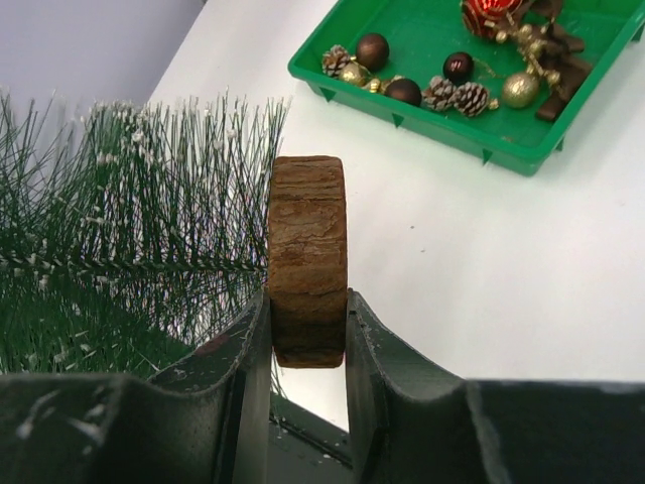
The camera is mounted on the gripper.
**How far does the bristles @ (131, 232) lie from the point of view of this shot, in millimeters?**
163 mm

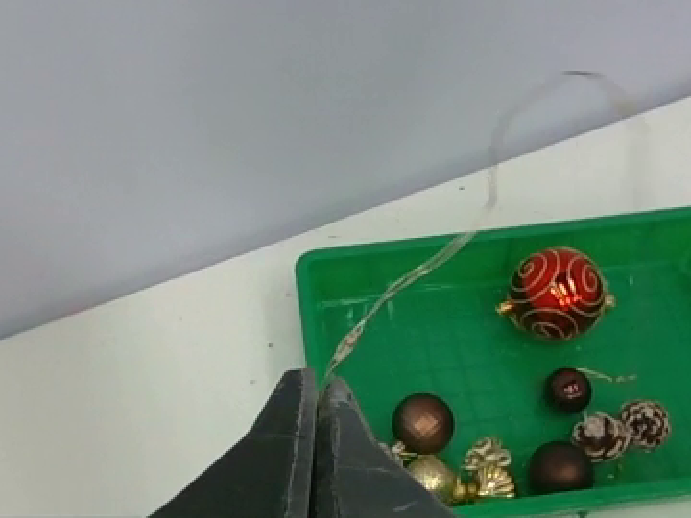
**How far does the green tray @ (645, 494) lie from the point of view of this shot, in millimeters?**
505 mm

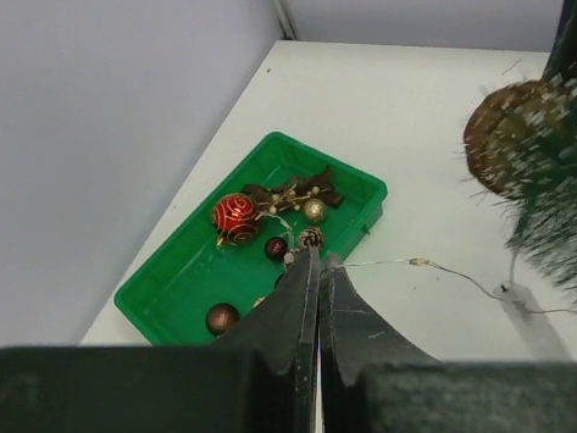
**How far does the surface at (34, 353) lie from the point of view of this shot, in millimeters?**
36 mm

